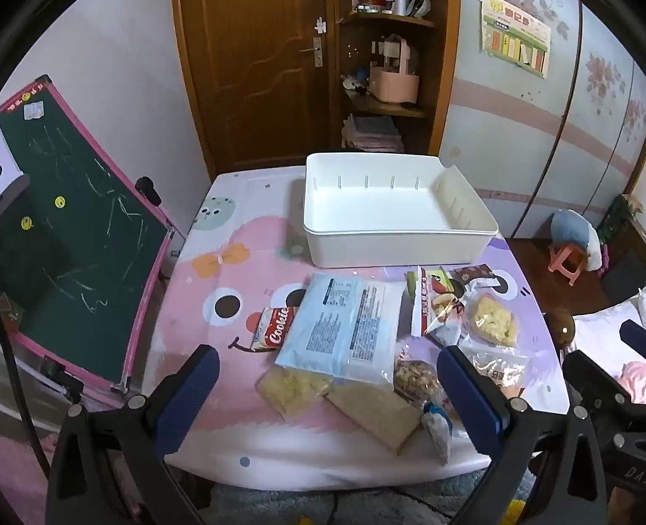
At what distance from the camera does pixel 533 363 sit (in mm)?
278

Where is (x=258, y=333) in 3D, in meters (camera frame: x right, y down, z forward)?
(-0.084, 0.093, 0.323)

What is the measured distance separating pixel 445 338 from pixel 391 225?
0.245 m

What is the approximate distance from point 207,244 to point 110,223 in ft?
1.013

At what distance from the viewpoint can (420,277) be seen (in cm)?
32.2

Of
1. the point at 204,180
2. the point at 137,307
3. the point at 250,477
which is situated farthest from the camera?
the point at 204,180

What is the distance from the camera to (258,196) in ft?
1.810

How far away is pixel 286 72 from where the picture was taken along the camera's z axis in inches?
46.64

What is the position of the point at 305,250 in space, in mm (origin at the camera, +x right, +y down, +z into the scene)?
(-29, -21, 441)

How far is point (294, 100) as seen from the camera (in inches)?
52.28

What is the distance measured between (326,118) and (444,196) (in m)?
1.201

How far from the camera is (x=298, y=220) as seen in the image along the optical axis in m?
0.491

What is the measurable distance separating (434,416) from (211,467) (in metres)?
0.263

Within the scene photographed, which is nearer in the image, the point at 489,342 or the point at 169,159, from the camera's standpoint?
the point at 489,342

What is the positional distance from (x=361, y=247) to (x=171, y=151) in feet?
4.187

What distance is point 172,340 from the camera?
33.3 centimetres

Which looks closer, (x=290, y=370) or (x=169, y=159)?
(x=290, y=370)

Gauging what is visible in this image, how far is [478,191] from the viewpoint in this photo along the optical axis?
112.6cm

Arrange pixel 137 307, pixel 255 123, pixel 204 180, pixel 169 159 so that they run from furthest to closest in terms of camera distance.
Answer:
pixel 204 180 > pixel 255 123 > pixel 169 159 > pixel 137 307

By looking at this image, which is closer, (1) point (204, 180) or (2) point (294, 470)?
(2) point (294, 470)

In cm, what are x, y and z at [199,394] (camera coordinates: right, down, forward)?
(-4.8, 5.0, 8.2)

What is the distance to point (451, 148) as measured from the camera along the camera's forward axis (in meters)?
0.953

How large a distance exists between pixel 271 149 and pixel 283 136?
0.122 metres
